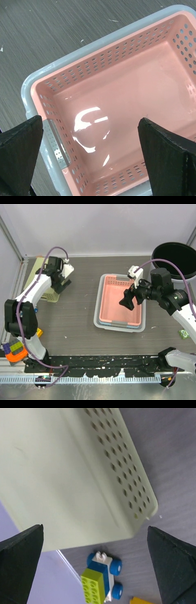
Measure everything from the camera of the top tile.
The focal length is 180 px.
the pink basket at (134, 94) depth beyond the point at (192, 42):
6.2 cm
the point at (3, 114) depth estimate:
41.2 cm
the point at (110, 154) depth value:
35.6 cm
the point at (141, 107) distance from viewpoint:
36.5 cm
